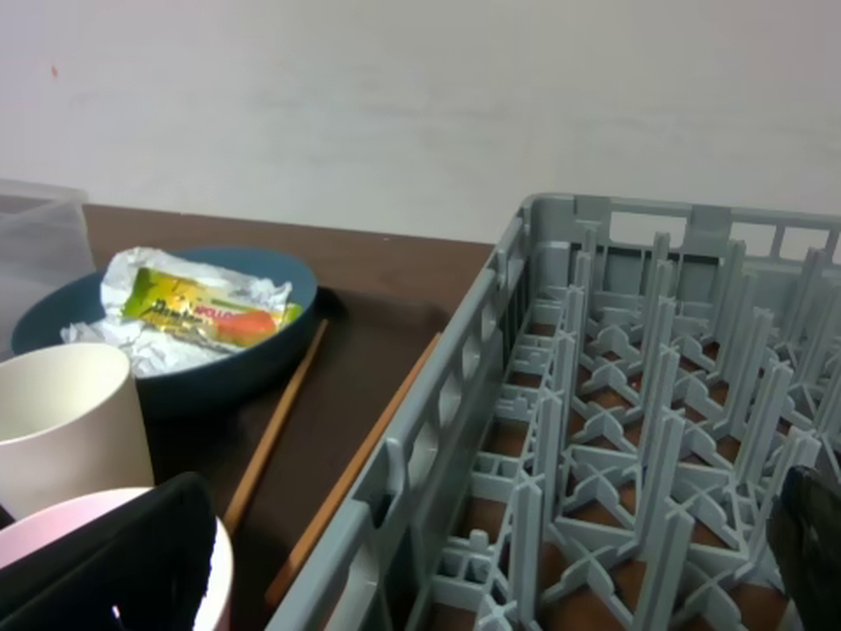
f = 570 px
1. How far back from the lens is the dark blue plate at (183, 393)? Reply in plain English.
Roughly 34.8 cm.
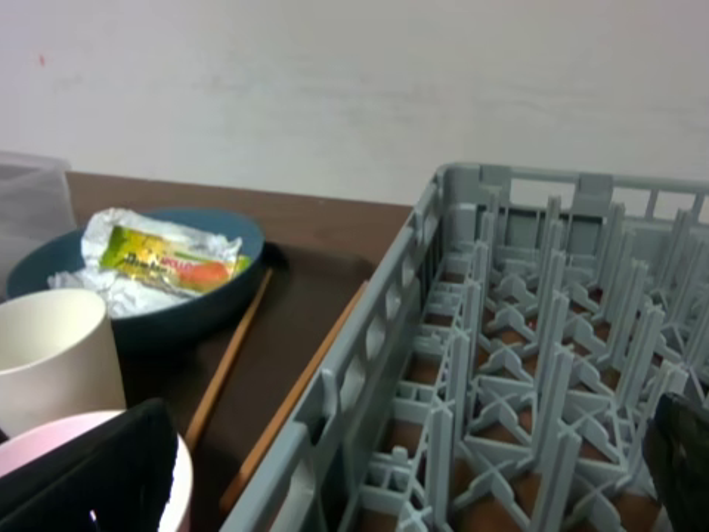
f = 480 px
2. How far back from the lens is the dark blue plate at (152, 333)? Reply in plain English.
Roughly 35.1 cm.
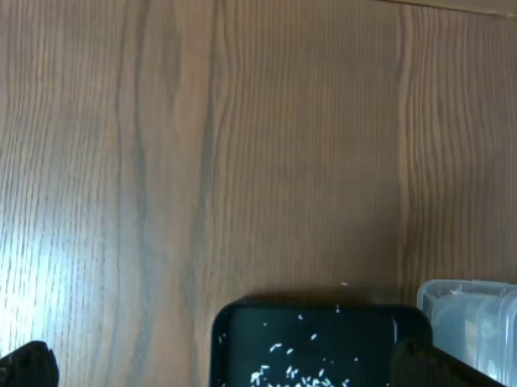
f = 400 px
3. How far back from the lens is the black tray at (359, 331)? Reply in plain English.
Roughly 37.1 cm.
